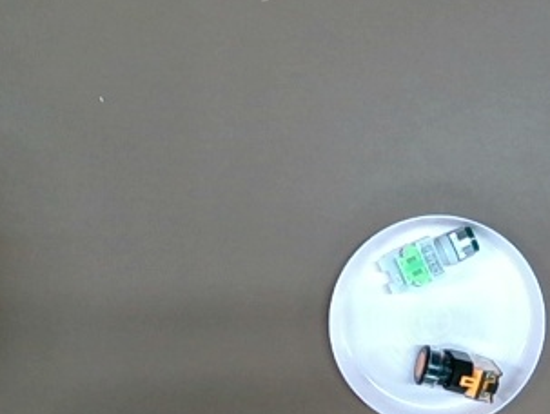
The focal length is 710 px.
Operator: Checking: how far is the spot at pixel (472, 336) from my camera right now? Roughly is fine.
Robot: 0.59 m
Operator: Where in the image can you see a switch? If something is missing from the image, reply not visible.
Robot: (454, 373)
